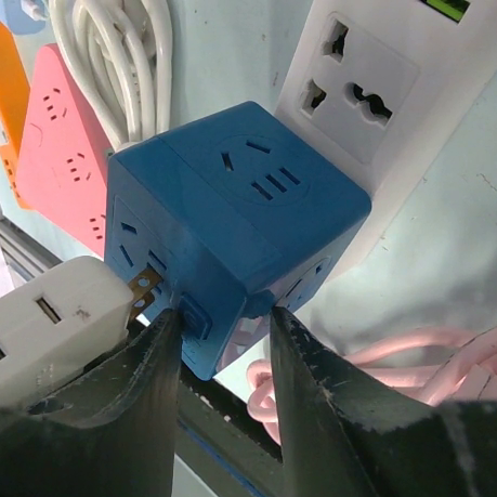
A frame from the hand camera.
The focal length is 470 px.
Which should a helper touch first if told to work through the objects from right to left in this photo, the blue cube socket located at (244, 207) or the white power strip located at (356, 76)? The white power strip
Compared with the white power strip located at (356, 76), which side edge of the frame is the blue cube socket located at (244, 207) farther from, left or right? Right
